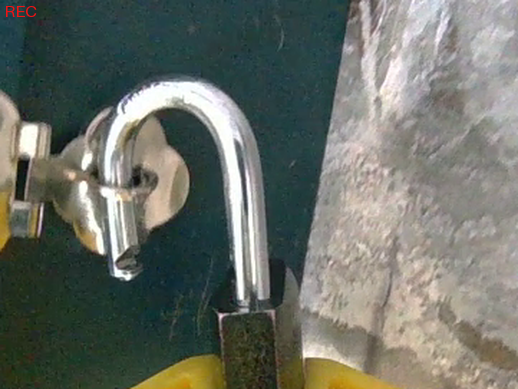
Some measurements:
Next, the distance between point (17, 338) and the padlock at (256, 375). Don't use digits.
four centimetres
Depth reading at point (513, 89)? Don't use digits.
eight centimetres
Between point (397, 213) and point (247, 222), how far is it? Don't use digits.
three centimetres
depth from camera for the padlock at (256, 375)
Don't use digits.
seven centimetres
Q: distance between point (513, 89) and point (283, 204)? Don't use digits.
five centimetres
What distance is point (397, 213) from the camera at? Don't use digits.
ten centimetres
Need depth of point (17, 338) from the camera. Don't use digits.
eight centimetres
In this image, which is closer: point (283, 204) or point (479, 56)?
point (479, 56)
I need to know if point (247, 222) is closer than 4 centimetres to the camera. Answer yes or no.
no
